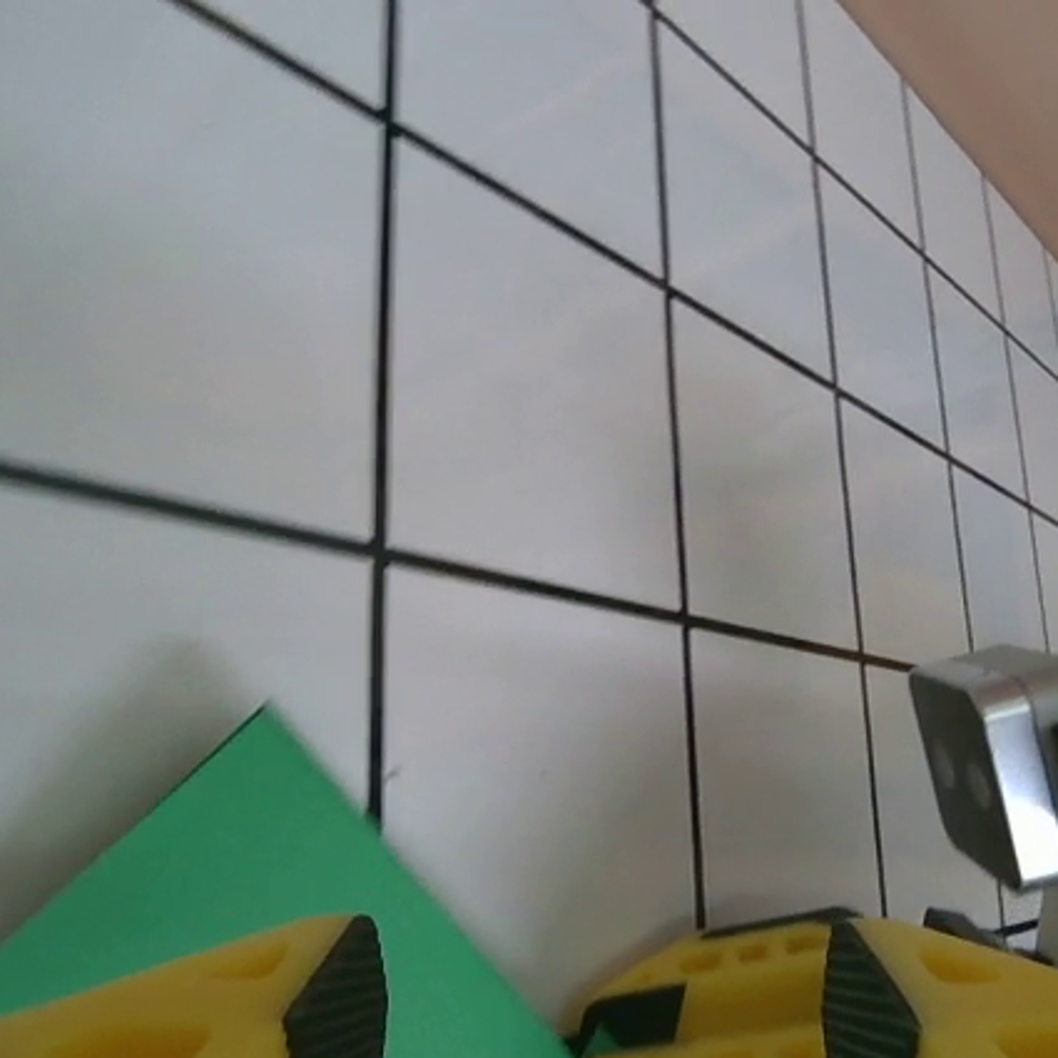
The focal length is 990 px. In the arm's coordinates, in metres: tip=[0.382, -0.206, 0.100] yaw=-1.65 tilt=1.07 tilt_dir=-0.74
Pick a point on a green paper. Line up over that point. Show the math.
Green paper: pixel (255, 847)
Where the gripper would land: (178, 942)
Offset right in the image ≈ 0.012 m
Offset up in the image ≈ 0.014 m
Image right, in the arm's axes = (cos(yaw), sin(yaw)) = (cos(-1.65), sin(-1.65)) = (-0.079, -0.997)
Image up, in the arm's axes = (-sin(yaw), cos(yaw)) = (0.997, -0.079)
Move = offset right × image right + offset up × image up = 0.012 × (-0.079, -0.997) + 0.014 × (0.997, -0.079) = (0.013, -0.013) m
Goal = tip + move = (0.382, -0.206) + (0.013, -0.013) = (0.395, -0.219) m
Length of the move = √(0.013² + (-0.013)²) = 0.018 m
Lined up already (within 0.02 m)? 0.018 < 0.02, so yes
